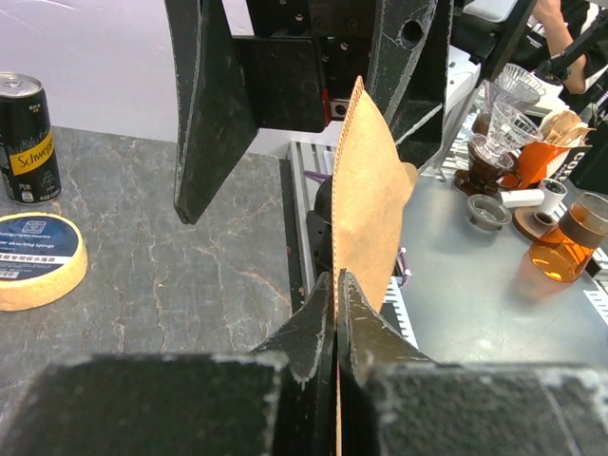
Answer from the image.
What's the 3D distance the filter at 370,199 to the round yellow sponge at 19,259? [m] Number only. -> 0.419
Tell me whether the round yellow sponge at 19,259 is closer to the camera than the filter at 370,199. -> No.
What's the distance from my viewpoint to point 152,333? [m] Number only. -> 0.441
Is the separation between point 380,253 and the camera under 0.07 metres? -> No.
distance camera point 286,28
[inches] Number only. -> 7.7
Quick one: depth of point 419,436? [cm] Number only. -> 2.9
